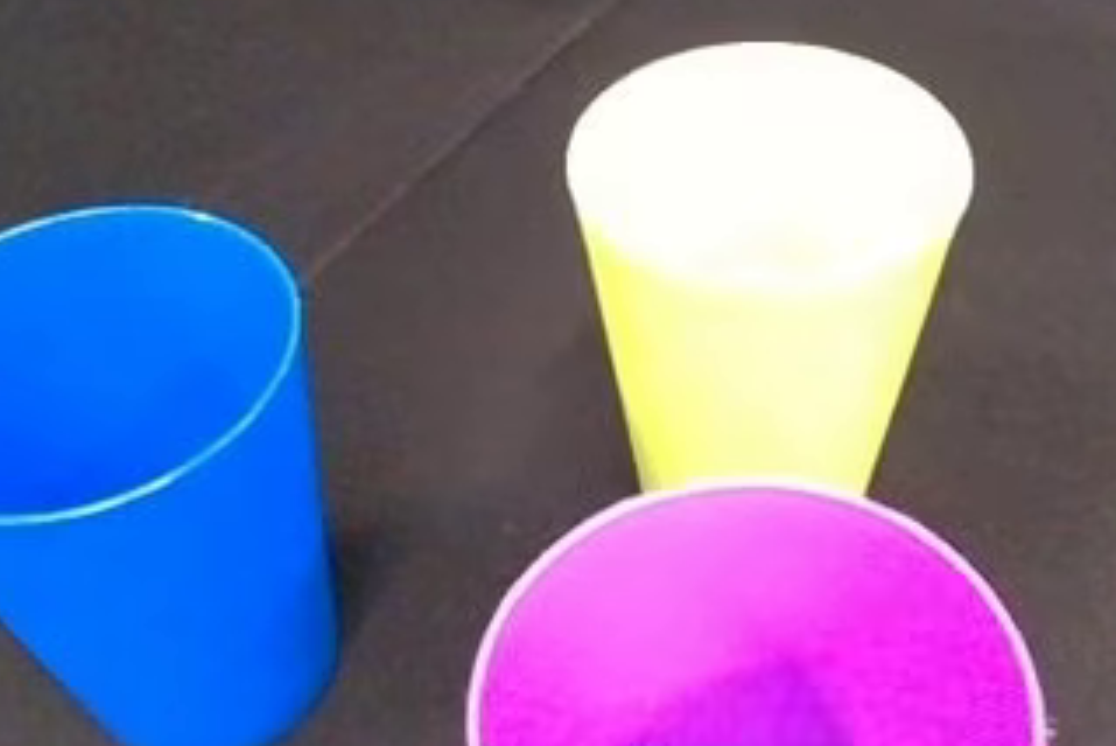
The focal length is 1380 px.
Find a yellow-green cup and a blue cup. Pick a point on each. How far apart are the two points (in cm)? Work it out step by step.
Yellow-green cup: at (774, 194), depth: about 25.2 cm
Blue cup: at (75, 404), depth: about 23.1 cm
Difference in the image plane: about 12.6 cm
Depth difference = 25.2 - 23.1 = 2.1 cm
Straight-line distance = sqrt(difference in the image plane^2 + depth difference^2) = sqrt(12.6^2 + 2.1^2) = 12.8 cm
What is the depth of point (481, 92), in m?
0.376
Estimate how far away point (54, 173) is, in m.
0.356
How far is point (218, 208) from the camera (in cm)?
34.6
